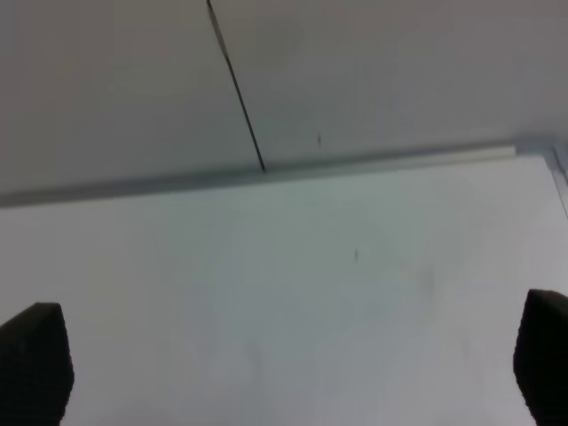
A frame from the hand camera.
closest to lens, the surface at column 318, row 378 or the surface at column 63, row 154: the surface at column 318, row 378
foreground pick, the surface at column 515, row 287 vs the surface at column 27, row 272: the surface at column 515, row 287
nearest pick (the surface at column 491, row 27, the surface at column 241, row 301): the surface at column 491, row 27
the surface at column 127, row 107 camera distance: 50 cm
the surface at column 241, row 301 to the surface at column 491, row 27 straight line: 32 cm
